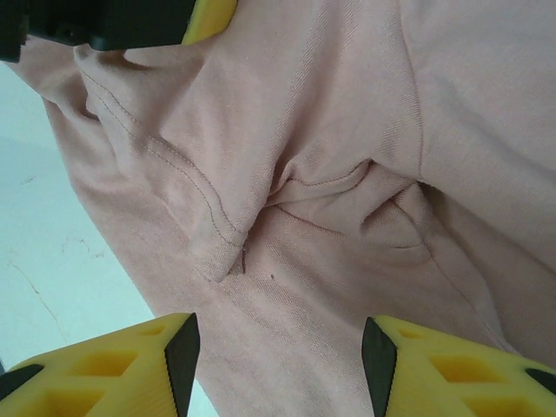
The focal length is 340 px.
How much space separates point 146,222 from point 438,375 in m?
0.153

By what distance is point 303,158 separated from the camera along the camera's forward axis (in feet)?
0.435

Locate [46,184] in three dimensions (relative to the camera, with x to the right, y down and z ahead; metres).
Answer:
(-0.148, -0.015, 0.217)

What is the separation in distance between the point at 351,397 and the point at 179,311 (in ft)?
0.284

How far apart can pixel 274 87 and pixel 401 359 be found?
111 mm

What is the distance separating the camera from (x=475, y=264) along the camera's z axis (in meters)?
0.118

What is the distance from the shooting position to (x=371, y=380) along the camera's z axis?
0.289 feet

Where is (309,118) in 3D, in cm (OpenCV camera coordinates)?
(1.3, -3.6, 13.5)

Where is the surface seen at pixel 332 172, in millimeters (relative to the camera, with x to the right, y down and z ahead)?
(21, -13, 127)

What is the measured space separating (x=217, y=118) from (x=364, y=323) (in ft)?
0.351

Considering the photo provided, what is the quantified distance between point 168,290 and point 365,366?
0.354 ft

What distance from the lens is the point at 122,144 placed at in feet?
0.530

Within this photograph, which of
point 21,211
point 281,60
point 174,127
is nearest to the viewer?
point 281,60

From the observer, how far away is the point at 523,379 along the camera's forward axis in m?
0.061

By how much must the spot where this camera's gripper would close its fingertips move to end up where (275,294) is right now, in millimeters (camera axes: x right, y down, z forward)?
(-2, 3, 52)

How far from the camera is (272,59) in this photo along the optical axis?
5.72 inches

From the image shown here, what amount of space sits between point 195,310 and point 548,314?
0.451 feet

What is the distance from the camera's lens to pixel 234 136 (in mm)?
152

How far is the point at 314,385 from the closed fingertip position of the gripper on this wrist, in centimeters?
5.8

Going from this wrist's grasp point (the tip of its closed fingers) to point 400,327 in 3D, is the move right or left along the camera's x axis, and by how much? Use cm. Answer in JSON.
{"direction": "right", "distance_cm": 2.8}

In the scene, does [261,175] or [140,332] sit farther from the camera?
[261,175]

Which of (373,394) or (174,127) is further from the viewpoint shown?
(174,127)

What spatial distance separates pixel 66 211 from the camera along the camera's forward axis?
8.16 inches

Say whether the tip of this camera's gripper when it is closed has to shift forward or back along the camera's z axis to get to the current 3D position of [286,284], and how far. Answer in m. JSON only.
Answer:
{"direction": "forward", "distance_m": 0.050}

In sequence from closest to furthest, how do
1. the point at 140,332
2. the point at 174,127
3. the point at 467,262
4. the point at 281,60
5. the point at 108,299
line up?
the point at 140,332
the point at 467,262
the point at 281,60
the point at 174,127
the point at 108,299

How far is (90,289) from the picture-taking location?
0.629 feet
